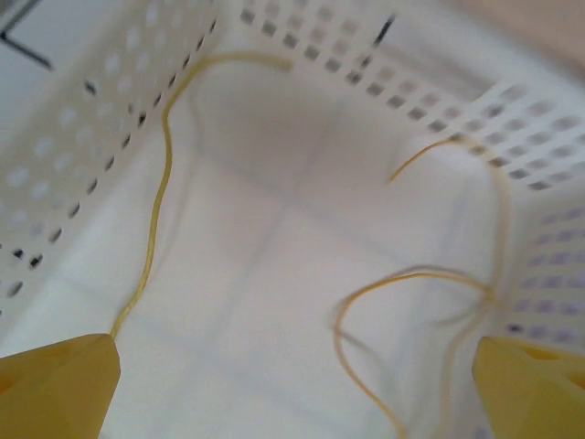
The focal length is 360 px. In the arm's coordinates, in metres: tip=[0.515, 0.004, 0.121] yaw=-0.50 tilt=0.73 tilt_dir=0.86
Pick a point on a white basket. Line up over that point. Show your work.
White basket: at (283, 219)
Going straight down, the gripper lands at: (256, 332)
Offset right in the picture ≈ 0.014 m
Offset up in the picture ≈ 0.064 m
Picture right, in the arm's axes = (cos(yaw), sin(yaw)) = (cos(-0.50), sin(-0.50)) = (0.878, -0.479)
Picture up, in the arm's axes = (-sin(yaw), cos(yaw)) = (0.479, 0.878)
Move = offset right × picture right + offset up × picture up = 0.014 × (0.878, -0.479) + 0.064 × (0.479, 0.878) = (0.043, 0.049) m
Target = tip + move = (0.515, 0.004) + (0.043, 0.049) = (0.558, 0.053) m
Length of the move = √(0.043² + 0.049²) = 0.065 m
Lined up before moving (within 0.02 m)? 0.065 ≥ 0.02, so no
